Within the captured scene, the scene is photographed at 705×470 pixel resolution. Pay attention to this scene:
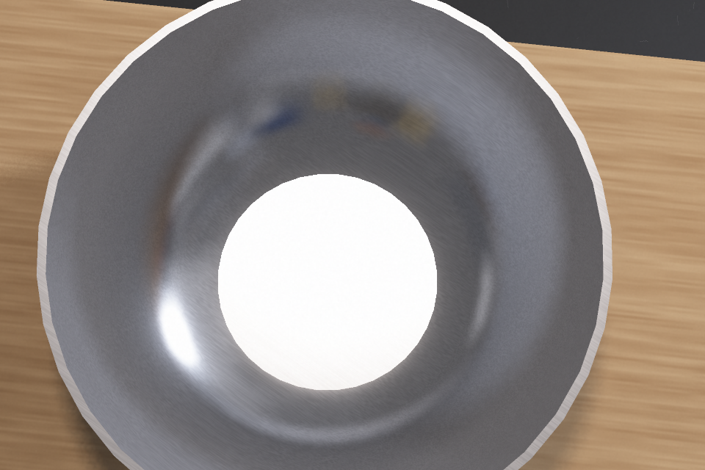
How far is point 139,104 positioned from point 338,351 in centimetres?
11.3

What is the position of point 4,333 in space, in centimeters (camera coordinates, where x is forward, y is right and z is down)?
(63.1, -12.6, 3.5)

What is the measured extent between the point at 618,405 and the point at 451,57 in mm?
138

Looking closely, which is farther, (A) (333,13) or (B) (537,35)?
(B) (537,35)

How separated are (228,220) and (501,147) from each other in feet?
0.338

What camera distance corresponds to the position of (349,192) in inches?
25.08

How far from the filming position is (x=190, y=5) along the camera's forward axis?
1562 mm

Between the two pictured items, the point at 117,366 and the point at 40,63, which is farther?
the point at 40,63

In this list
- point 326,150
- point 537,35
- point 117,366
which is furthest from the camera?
point 537,35

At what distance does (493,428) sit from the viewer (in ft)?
1.938

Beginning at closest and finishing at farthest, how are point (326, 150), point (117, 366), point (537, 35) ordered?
point (117, 366), point (326, 150), point (537, 35)

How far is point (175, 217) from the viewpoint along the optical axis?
24.71 inches

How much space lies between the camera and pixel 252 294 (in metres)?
0.630

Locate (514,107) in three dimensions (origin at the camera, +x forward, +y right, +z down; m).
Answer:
(0.604, 0.056, -0.044)

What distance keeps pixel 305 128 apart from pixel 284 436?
0.112m

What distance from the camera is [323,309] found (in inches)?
24.75

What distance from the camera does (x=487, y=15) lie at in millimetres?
1559

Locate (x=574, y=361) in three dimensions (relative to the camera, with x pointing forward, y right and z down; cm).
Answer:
(57.5, 7.3, 4.2)

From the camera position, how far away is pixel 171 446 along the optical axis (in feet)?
1.930

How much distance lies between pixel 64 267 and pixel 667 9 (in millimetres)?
1065

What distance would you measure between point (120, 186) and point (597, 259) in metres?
0.167

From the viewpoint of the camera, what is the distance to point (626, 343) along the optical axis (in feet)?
2.067

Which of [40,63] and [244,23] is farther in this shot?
[40,63]
